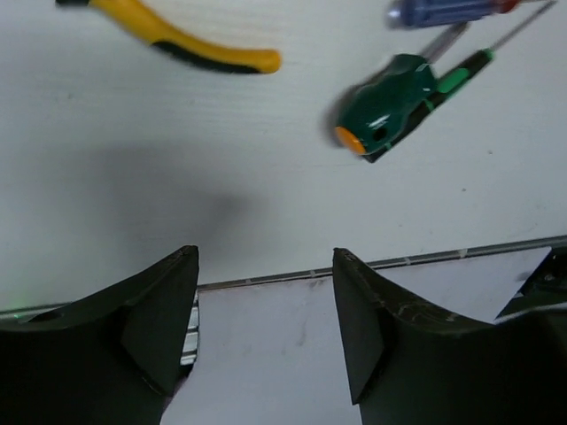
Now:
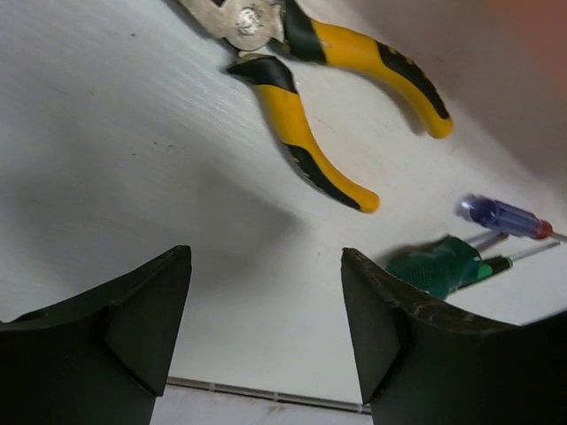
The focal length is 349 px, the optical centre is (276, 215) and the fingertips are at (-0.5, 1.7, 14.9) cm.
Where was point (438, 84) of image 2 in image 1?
out of view
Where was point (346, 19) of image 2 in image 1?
out of view
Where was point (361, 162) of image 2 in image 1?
[243, 25]
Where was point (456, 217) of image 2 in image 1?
[393, 31]
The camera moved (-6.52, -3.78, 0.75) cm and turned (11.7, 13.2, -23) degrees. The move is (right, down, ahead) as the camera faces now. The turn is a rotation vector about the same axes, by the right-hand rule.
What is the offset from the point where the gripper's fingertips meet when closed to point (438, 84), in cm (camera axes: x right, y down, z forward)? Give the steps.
Same point in image 1: out of view, so can't triangulate
Estimated depth ≈ 16.2 cm
Right of the camera = (x − centre x) × depth ÷ focal length = (438 − 276) × 16.2 ÷ 349 = 7.5 cm
Down from the camera = (y − centre y) × depth ÷ focal length = (84 − 215) × 16.2 ÷ 349 = -6.1 cm
From the fingertips = (right, down, depth) − fingertips = (7.5, -6.1, 16.2) − (-0.5, 1.7, 14.9) = (8.0, -7.8, 1.3) cm
Between the fingers? no
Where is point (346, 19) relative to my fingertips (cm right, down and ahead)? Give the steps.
Same point in image 1: out of view, so can't triangulate
Estimated depth ≈ 13.6 cm
Right of the camera ≈ 2.8 cm
Down from the camera ≈ -7.8 cm
From the fingertips = (right, down, depth) − fingertips = (2.8, -7.8, 13.6) − (-0.5, 1.7, 14.9) = (3.3, -9.5, -1.3) cm
Between the fingers? no
